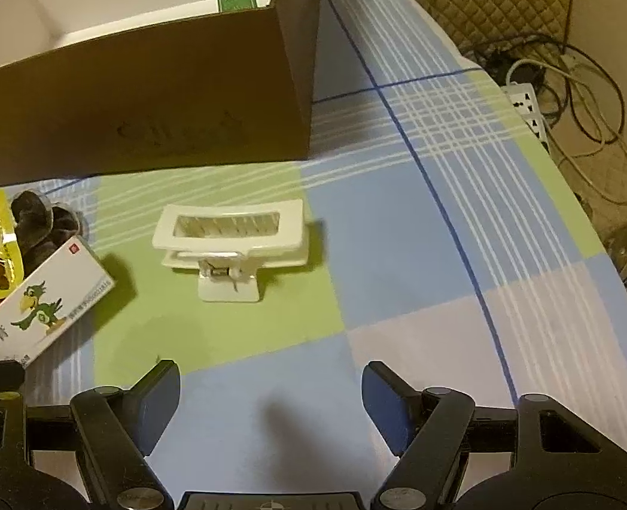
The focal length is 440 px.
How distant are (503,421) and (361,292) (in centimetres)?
15.8

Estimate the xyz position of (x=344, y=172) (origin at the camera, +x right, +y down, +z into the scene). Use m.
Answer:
(0.020, -0.053, 0.282)

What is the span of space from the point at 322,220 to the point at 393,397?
171 mm

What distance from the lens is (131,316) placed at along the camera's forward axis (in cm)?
25.1

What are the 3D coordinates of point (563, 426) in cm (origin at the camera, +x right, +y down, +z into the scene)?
(5.1, 3.4, 7.5)

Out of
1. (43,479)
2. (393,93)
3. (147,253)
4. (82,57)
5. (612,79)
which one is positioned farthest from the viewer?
(612,79)

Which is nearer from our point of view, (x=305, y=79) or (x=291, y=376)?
(x=291, y=376)

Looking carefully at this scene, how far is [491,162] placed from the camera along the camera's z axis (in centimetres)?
27.1

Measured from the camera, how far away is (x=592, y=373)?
0.648 ft

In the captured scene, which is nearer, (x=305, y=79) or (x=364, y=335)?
(x=364, y=335)

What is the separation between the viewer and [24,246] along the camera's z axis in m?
0.25

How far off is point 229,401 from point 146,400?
12.5cm

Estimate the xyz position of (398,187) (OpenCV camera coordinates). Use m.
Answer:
(0.053, -0.041, 0.271)

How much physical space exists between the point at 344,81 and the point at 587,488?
0.32 metres

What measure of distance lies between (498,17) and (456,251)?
26.44 inches

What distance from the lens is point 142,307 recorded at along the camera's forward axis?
0.25m

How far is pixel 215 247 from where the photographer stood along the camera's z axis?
23.2 cm

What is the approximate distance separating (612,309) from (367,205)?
0.524 ft

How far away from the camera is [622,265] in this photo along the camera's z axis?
38.0 cm

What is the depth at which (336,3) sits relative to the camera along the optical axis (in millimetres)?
384

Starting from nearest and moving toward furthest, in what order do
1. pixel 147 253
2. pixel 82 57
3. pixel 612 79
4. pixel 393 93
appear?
pixel 82 57 < pixel 147 253 < pixel 393 93 < pixel 612 79

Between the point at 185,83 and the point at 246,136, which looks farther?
the point at 246,136

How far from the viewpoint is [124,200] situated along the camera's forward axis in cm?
29.7
